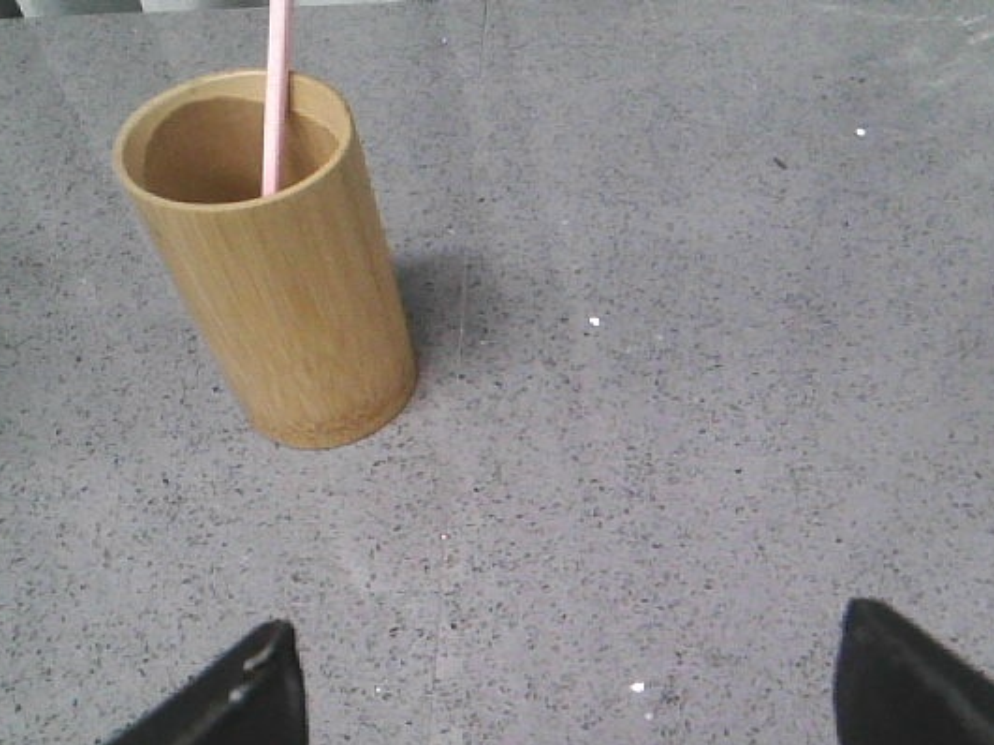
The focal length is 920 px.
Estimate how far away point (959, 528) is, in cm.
36.0
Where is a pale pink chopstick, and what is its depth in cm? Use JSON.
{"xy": [276, 107], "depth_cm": 33.0}
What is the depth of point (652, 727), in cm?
31.8
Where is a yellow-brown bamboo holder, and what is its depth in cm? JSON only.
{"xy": [283, 276], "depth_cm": 31.4}
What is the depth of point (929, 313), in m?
0.432
